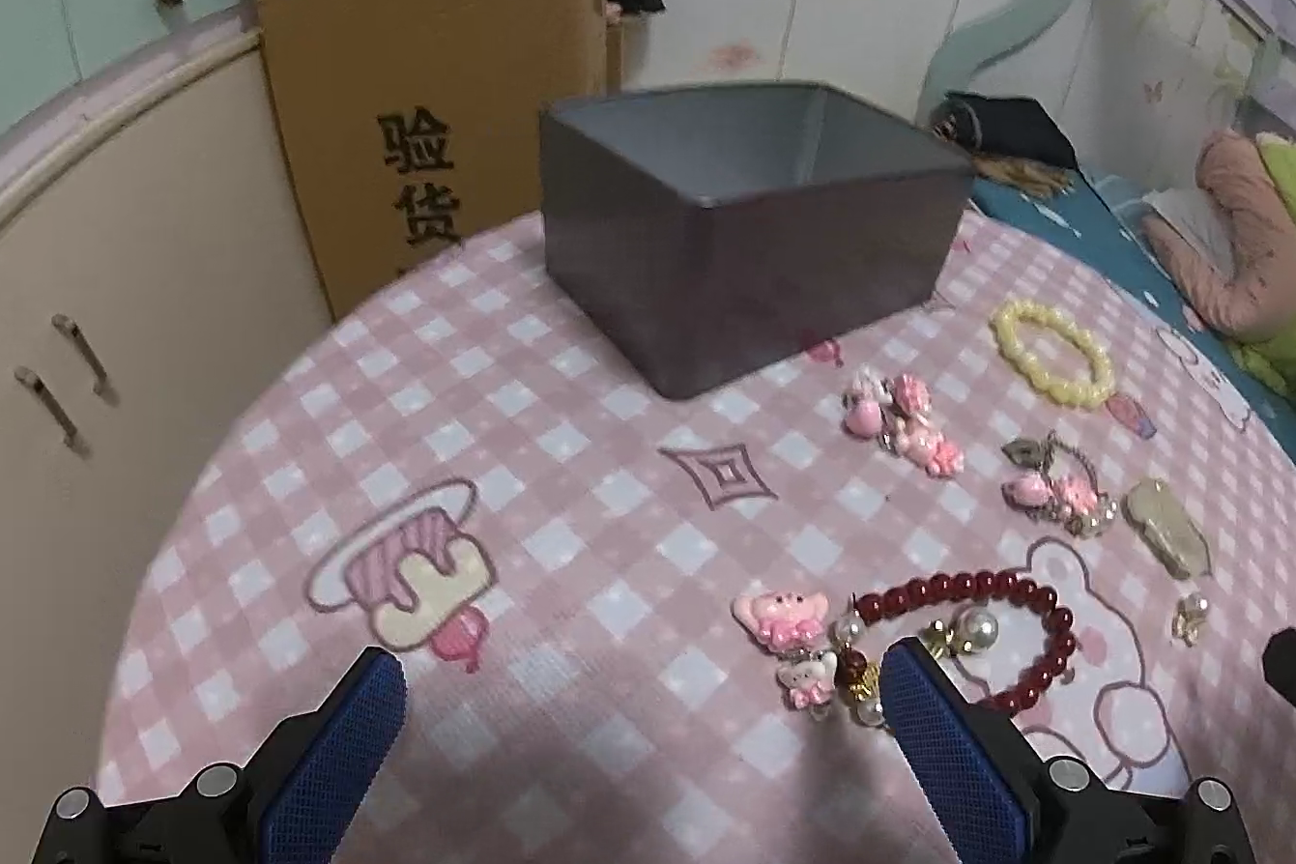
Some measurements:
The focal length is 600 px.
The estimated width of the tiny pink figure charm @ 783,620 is 0.015 m.
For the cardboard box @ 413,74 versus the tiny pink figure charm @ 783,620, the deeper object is the cardboard box.
